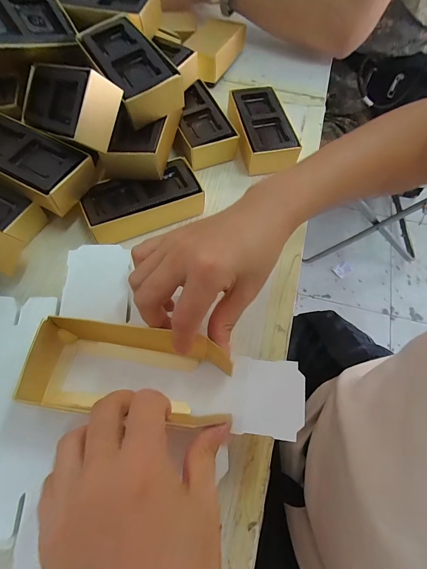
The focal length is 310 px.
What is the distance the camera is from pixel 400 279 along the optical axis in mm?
1138

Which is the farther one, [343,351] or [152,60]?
[343,351]

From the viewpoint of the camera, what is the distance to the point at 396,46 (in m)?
0.579

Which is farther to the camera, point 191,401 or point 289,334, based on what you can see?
point 289,334

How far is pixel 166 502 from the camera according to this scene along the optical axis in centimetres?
12.8

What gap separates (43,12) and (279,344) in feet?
1.305

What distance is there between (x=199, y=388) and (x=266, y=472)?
3.27 inches

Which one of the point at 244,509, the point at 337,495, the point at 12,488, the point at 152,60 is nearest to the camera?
the point at 12,488

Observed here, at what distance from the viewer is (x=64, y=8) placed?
1.083ft

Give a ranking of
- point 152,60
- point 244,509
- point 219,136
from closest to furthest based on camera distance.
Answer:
point 244,509
point 152,60
point 219,136

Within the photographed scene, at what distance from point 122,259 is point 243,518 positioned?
0.218 meters

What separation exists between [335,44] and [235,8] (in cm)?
15.8

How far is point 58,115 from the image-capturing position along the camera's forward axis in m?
0.282

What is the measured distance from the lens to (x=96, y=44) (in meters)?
0.311

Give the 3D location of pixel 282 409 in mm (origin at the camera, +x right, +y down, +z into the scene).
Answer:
(47, 86, 208)

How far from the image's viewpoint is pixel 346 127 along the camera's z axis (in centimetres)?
70.1

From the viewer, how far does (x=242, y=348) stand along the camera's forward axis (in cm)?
27.5

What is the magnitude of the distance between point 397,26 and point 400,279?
81.2 cm

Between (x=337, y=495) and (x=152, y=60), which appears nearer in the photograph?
(x=337, y=495)

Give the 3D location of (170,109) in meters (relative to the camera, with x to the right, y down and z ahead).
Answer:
(-0.041, -0.165, 0.300)

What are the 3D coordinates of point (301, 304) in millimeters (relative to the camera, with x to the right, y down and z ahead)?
(313, 73, 1103)

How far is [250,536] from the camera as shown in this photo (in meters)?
0.207

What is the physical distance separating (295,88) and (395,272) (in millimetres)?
925
